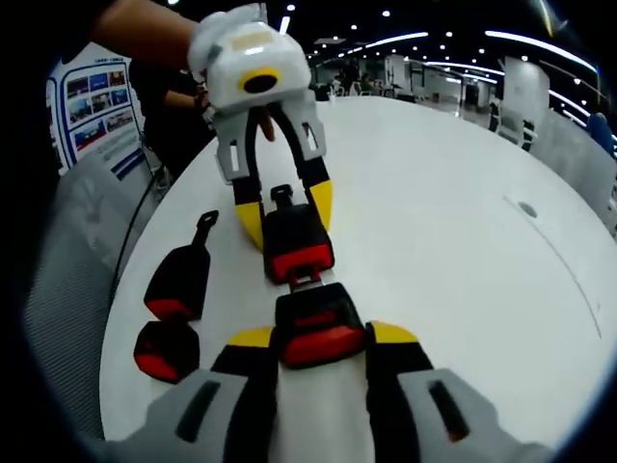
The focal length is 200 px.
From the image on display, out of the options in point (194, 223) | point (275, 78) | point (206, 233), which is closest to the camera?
point (275, 78)

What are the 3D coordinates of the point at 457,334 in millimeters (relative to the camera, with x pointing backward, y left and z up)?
(-107, -102, -70)

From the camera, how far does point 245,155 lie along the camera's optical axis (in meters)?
0.15

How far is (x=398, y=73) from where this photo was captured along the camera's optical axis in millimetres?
3856

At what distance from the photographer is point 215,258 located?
7.45 inches

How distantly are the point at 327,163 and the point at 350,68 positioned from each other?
564.4cm

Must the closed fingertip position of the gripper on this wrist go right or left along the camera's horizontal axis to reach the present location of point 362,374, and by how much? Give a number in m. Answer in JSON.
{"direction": "right", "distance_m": 0.026}

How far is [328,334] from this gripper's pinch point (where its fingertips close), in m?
0.03

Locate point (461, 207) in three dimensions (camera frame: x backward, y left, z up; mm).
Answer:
(-206, -184, 35)

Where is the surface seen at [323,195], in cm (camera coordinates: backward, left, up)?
(-17.7, -0.7, 3.6)

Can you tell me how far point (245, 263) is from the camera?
0.18m

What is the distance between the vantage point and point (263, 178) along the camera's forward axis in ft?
1.00

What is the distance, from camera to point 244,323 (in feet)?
0.45

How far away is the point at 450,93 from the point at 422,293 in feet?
21.05

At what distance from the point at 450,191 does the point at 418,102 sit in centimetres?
592.8

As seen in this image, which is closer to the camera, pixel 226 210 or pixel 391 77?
pixel 226 210

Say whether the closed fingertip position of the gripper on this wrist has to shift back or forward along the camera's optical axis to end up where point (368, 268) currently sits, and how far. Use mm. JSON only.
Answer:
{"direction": "forward", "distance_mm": 37}

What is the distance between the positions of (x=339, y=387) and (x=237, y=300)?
10.3 centimetres

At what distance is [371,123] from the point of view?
52.4 cm

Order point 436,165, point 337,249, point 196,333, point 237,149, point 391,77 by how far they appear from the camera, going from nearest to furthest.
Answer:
point 196,333, point 237,149, point 337,249, point 436,165, point 391,77

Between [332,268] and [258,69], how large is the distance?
0.517 feet

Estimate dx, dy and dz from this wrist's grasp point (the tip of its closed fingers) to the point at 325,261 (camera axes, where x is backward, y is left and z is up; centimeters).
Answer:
(-2.7, -0.4, 4.2)

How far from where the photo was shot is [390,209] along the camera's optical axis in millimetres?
215

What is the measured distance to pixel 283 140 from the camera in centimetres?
46.0

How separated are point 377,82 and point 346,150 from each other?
219.19 inches

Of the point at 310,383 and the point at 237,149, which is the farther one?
the point at 237,149
